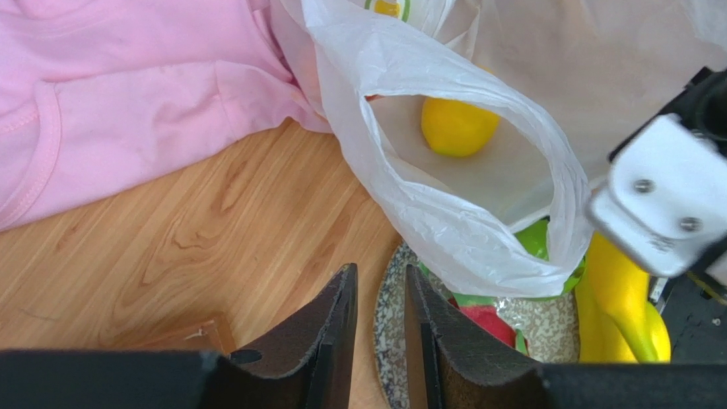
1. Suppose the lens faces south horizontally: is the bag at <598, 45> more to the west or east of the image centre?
west
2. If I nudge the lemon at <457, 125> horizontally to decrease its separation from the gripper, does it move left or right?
left
